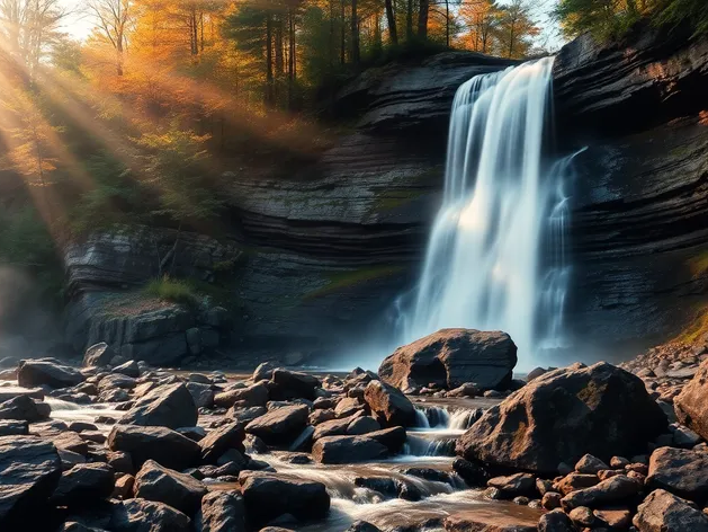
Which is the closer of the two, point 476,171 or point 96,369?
point 96,369

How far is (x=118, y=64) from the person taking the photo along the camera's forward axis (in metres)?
36.9

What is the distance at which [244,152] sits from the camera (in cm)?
3271

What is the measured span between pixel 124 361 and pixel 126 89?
17.4m

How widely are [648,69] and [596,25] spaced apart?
2698 millimetres

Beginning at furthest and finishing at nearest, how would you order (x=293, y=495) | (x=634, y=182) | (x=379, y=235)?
(x=379, y=235) → (x=634, y=182) → (x=293, y=495)

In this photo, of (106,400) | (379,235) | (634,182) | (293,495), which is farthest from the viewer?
(379,235)

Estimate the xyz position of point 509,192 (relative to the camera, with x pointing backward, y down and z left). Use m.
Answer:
(-24.64, -2.68, -5.64)

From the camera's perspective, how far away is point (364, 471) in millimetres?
8004

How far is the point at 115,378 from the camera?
15.3m

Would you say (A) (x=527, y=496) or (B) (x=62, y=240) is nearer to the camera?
(A) (x=527, y=496)

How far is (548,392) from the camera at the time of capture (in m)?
8.02

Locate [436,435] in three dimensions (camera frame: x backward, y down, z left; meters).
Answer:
(-9.74, 2.44, -1.18)

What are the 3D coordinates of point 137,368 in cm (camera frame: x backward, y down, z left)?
(-1805, 278, 589)

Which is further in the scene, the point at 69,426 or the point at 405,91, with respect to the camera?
the point at 405,91

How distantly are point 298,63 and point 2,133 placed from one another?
15576 millimetres

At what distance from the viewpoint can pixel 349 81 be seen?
31.7m

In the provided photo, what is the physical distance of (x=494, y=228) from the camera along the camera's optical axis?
24323mm

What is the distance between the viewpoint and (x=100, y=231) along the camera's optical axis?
2749 cm

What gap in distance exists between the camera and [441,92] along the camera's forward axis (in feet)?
92.4

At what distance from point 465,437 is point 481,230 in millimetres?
16905

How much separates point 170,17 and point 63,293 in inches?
686

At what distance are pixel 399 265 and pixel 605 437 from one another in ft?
62.3
